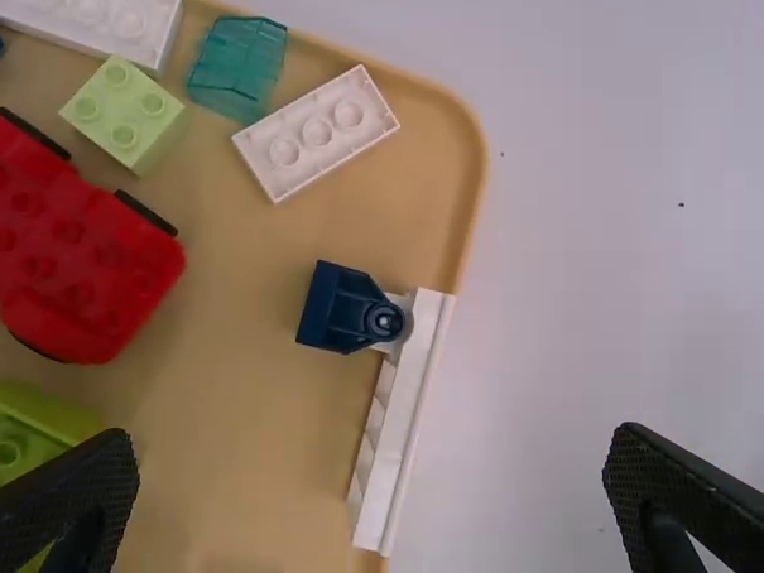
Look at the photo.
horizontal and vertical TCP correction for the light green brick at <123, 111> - Left: 9.2 cm; up: 4.7 cm
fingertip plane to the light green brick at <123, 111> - 11.8 cm
